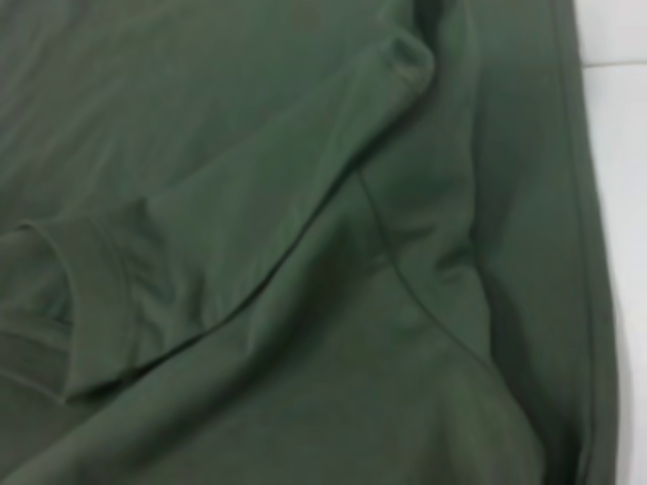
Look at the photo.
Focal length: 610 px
Query: how far away is the point at (66, 136) from the camera in this shot
Measure in cm. Roughly is fine. Reply in plain English.
Result: Looks like 36 centimeters.
Query: how far away is the point at (132, 196) from the camera in this shot
Measure in cm. Roughly is fine. Reply in plain English.
Result: Looks like 31 centimeters.
Query: how far away is the shirt at (302, 253) from the camera in this shot
Measure in cm. Roughly is fine. Reply in plain English.
Result: Looks like 21 centimeters.
